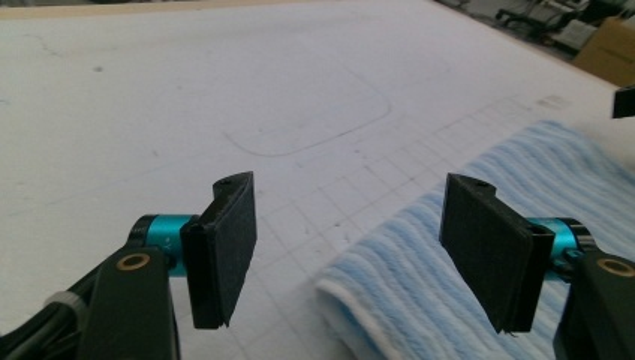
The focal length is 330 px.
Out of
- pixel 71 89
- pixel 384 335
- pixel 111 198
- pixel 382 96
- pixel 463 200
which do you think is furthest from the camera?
pixel 382 96

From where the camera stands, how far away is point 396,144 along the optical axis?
0.23 metres

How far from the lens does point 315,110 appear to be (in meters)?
0.25

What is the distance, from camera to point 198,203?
166 millimetres

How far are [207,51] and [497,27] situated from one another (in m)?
3.44

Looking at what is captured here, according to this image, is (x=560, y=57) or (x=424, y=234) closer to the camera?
(x=424, y=234)

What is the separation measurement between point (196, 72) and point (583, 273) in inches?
10.25

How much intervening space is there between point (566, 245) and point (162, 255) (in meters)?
0.09

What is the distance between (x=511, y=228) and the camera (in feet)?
0.24

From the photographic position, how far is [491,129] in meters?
0.28

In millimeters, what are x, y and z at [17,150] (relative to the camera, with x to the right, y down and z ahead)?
(-156, -15, 167)

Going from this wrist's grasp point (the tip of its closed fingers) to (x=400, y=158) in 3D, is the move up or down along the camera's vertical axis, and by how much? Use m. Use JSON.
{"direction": "up", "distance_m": 0.023}

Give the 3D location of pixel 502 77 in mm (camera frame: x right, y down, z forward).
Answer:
(211, -117, 369)

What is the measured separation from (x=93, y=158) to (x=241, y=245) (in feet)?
0.45

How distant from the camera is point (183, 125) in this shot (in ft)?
0.68

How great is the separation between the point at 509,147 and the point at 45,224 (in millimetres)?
293

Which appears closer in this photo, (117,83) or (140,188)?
(140,188)

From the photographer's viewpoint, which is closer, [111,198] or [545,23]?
[111,198]

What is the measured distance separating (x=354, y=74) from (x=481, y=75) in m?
0.16

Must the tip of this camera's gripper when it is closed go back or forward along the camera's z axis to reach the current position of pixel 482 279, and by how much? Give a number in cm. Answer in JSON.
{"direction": "back", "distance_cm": 3.1}

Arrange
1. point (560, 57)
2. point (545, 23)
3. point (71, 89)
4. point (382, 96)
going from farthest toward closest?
1. point (545, 23)
2. point (560, 57)
3. point (382, 96)
4. point (71, 89)

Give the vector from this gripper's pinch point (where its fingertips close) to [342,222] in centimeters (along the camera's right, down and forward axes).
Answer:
(0.4, 1.5, 6.1)

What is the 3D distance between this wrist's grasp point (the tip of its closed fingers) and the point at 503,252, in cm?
5.2

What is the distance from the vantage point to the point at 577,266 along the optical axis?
6.4 centimetres

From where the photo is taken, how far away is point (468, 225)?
0.298 feet

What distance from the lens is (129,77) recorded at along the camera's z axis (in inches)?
9.10

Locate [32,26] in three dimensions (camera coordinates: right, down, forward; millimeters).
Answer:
(-225, -121, 254)
